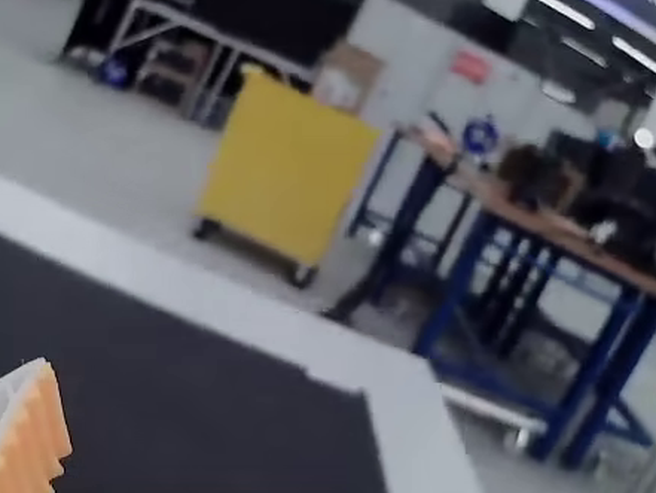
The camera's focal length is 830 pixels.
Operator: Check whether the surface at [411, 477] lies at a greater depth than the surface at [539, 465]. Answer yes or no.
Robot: No
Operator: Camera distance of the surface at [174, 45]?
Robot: Judging by eye, the surface at [174, 45] is 636 centimeters from the camera.
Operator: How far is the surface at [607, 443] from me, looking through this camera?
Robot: Seen from the camera, the surface at [607, 443] lies at a depth of 366 centimeters.
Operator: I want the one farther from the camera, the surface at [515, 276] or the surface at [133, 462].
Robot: When the surface at [515, 276] and the surface at [133, 462] are compared by camera distance, the farther is the surface at [515, 276].
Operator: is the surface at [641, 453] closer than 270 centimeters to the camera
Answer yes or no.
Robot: No
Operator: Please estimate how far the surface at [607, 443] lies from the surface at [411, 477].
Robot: The real-world distance between the surface at [607, 443] and the surface at [411, 477] is approximately 319 centimeters.
